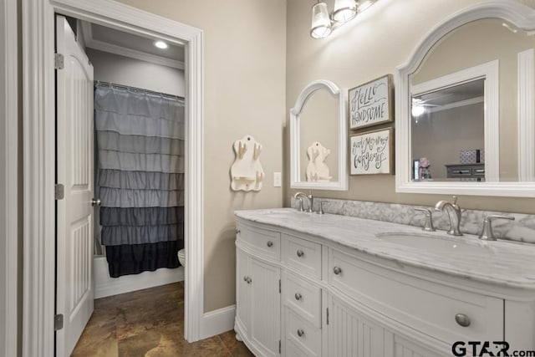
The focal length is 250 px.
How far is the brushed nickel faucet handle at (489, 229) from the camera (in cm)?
96.7
